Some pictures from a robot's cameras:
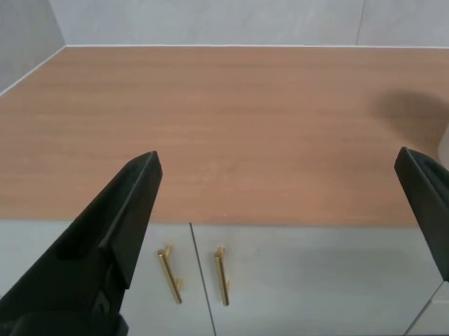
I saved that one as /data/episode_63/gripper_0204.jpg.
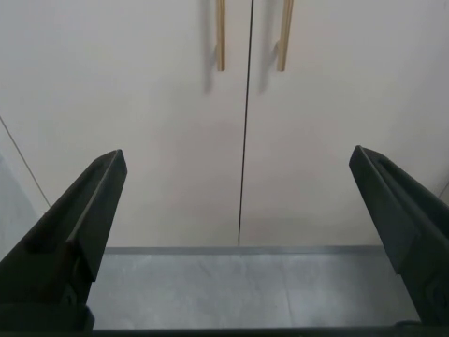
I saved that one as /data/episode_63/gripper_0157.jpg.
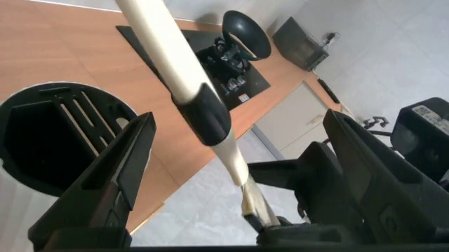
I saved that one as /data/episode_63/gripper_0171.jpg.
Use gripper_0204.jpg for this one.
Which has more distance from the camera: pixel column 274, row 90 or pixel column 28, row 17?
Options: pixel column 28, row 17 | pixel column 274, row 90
pixel column 28, row 17
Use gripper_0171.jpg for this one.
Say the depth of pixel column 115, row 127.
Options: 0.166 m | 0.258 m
0.258 m
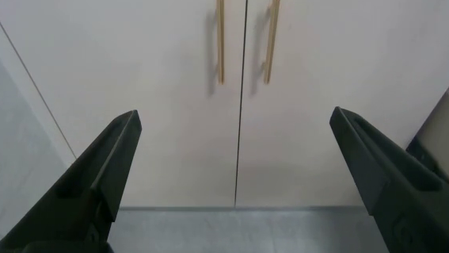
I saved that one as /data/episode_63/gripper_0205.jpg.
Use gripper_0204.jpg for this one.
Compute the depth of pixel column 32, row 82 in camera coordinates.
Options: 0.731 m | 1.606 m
0.731 m
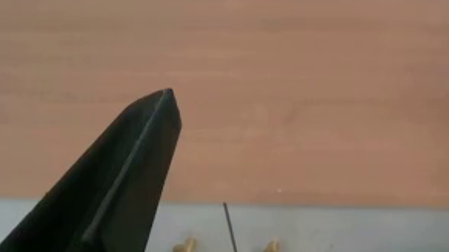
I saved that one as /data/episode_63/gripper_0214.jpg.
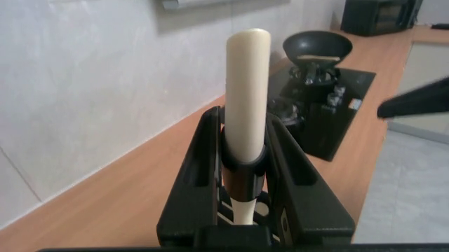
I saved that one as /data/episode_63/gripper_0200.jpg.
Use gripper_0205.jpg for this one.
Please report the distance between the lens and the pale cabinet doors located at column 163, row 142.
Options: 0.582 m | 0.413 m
0.582 m
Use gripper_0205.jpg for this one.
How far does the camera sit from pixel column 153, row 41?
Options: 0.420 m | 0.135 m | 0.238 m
0.420 m
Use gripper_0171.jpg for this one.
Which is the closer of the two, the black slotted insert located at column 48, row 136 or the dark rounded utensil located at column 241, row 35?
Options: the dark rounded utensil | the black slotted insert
the black slotted insert
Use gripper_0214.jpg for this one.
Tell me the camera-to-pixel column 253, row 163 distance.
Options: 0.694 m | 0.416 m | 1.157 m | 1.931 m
0.416 m
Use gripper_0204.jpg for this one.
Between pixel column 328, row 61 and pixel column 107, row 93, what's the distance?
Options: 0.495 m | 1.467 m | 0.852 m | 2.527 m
0.495 m
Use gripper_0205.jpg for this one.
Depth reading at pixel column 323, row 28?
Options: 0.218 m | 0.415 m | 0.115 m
0.415 m
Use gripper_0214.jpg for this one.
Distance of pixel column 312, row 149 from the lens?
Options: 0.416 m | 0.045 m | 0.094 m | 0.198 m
0.416 m
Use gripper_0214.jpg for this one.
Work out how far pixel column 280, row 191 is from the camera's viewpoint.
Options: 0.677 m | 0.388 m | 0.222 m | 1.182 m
0.388 m
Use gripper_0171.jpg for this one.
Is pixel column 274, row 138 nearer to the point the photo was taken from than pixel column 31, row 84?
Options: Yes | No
No
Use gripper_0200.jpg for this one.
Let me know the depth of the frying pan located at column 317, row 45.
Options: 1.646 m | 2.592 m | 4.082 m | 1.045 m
1.045 m
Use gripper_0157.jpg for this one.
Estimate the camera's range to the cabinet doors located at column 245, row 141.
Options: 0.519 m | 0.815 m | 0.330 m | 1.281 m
0.519 m
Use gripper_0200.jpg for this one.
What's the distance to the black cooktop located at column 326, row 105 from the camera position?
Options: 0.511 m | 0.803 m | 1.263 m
0.803 m
